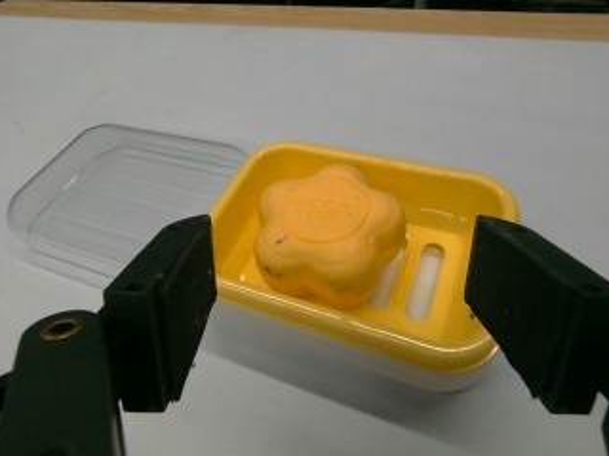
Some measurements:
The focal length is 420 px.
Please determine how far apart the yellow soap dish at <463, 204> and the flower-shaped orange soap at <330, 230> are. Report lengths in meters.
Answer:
0.07
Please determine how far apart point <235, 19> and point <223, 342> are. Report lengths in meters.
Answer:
0.35
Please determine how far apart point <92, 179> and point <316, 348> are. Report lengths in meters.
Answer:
0.20
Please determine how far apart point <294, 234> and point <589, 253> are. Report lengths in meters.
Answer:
0.14
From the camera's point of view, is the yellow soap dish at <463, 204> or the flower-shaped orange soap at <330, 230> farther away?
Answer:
yellow soap dish
